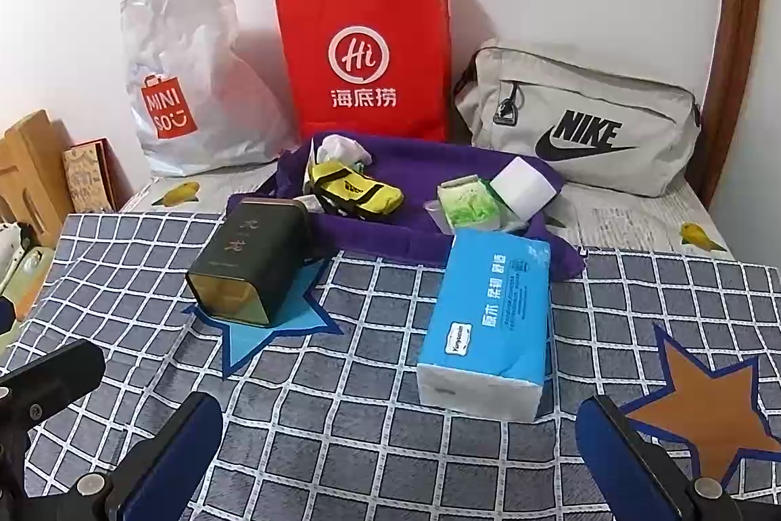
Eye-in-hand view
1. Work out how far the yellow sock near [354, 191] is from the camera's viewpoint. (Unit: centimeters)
Roughly 46.9 cm
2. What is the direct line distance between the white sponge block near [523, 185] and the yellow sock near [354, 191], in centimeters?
Roughly 18.9 cm
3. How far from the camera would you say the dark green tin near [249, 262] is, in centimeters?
Roughly 34.6 cm
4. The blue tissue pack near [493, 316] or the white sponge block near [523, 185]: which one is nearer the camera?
The blue tissue pack
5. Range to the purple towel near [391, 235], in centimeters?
Roughly 41.3 cm
